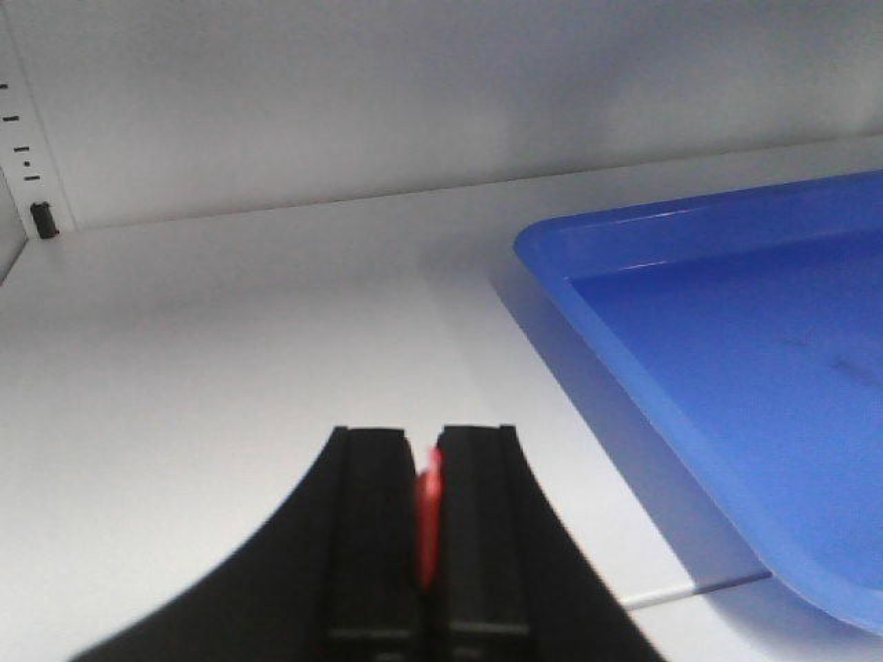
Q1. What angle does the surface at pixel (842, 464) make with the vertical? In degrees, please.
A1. 90

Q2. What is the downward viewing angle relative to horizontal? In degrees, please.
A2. 34

